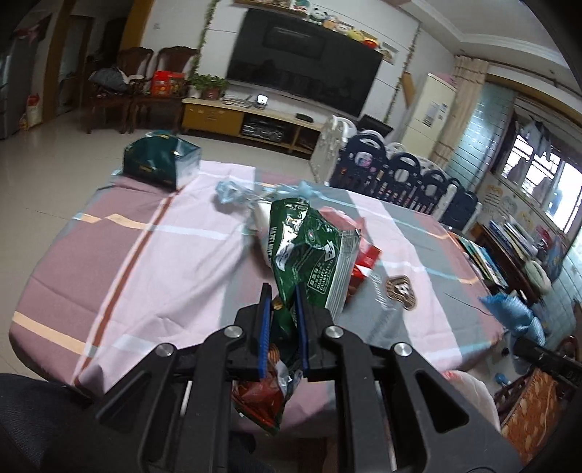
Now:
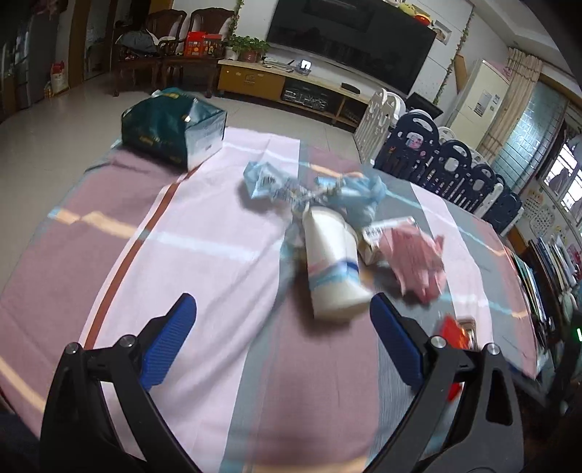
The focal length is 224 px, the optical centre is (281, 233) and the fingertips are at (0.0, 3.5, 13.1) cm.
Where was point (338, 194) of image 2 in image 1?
[277, 194]
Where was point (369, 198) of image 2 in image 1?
[298, 195]
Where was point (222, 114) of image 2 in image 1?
[198, 149]
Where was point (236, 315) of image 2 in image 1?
[215, 265]
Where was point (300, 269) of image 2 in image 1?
[255, 240]
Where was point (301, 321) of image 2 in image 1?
[258, 268]
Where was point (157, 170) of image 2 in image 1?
[154, 189]
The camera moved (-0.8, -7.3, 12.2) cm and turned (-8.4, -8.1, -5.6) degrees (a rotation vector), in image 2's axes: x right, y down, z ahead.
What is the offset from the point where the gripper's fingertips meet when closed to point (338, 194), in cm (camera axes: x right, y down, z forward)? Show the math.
In image 1: (277, 194)
Lens distortion: small
With the camera's turn undone = (277, 194) rotated by (8.4, 8.1, 5.6) degrees = (315, 160)
Parallax in y = 160 - 194 = -34 px
Pixels from centre = 160 - 233 = -73 px
Depth = (focal length * move down - pixels from centre * move ahead) / parallax = (224 * (-7.3) - (-73) * 12.2) / (-34) = (-1635.2 - (-890.6)) / (-34) = -744.6 / (-34) = 21.9 cm
Right of the camera: about 5.8 cm
Down from the camera: about -4.0 cm
From the fingertips = (right, down, depth) - fingertips = (5.8, -4.0, 21.9) - (0.0, 3.5, 13.1) = (5.8, -7.5, 8.8) cm
Would the fingertips close on that exact spot? no
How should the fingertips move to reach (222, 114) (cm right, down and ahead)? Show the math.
In image 1: (198, 149)
Lens distortion: too large to triangulate
Estimated depth: about 28.0 cm
Right of the camera: about -8.5 cm
Down from the camera: about -17.1 cm
From the fingertips = (right, down, depth) - fingertips = (-8.5, -17.1, 28.0) - (0.0, 3.5, 13.1) = (-8.5, -20.6, 14.9) cm
Would the fingertips close on that exact spot? no
